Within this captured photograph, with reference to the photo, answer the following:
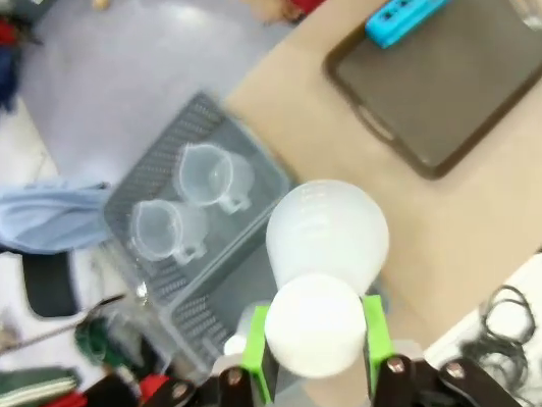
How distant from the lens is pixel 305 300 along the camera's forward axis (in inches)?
4.88

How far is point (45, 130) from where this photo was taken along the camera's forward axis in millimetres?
2101

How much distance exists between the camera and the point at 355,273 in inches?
6.10

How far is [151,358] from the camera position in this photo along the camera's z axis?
1662 millimetres

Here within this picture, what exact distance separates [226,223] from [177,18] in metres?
1.560

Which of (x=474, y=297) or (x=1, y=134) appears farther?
(x=1, y=134)

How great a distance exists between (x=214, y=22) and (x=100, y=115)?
83.0 cm

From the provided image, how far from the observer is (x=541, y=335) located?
62.6cm

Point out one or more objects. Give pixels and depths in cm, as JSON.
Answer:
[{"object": "table", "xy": [486, 226], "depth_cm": 55.4}, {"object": "flask", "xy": [327, 239], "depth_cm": 17.0}]

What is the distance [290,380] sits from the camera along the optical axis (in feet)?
1.771

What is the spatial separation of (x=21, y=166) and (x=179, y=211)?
2.263m

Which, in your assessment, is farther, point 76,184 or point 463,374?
point 76,184

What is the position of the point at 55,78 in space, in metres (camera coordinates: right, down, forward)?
(-1.435, -0.846, 2.081)

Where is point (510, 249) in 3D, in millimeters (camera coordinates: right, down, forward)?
(412, 75, 541)

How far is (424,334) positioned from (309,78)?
50.3 cm

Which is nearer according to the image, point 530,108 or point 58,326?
point 530,108

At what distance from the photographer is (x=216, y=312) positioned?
69.6cm

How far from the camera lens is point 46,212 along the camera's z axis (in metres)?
1.337
